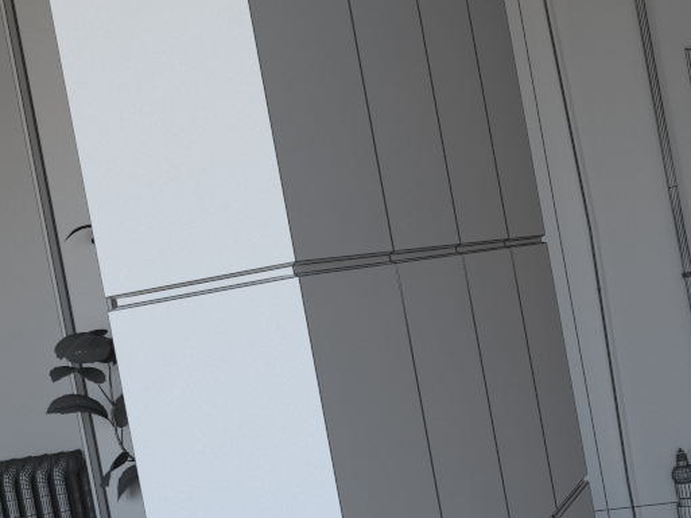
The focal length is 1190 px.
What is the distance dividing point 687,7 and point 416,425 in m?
3.45

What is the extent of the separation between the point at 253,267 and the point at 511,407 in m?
1.31

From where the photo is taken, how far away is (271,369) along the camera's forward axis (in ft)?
6.95

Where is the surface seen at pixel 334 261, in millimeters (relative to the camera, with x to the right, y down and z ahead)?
(-20, 6, 2289)

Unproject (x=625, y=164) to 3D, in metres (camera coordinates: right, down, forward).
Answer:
(1.29, -0.43, 5.43)

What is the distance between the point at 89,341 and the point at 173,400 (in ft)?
10.7

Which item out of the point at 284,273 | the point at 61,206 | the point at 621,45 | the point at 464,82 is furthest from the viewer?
the point at 61,206

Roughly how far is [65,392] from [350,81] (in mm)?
4510

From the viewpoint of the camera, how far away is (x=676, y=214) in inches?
208

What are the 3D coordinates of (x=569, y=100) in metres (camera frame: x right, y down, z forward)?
(1.04, -0.74, 5.51)

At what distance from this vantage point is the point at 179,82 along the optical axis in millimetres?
2159

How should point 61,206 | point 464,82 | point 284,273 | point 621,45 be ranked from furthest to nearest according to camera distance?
point 61,206 > point 621,45 > point 464,82 > point 284,273

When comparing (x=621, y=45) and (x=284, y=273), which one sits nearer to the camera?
(x=284, y=273)

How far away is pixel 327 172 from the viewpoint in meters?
2.30

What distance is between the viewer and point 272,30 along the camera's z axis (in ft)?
7.14

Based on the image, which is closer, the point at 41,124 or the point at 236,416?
the point at 236,416

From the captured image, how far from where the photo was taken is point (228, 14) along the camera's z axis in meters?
2.12

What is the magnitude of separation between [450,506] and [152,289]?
863mm

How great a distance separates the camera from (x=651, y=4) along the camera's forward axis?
535cm

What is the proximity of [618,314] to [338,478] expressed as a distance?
3608mm

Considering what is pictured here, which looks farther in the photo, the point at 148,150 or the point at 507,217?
the point at 507,217

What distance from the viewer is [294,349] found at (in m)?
2.10

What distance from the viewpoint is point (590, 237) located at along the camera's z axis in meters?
5.44
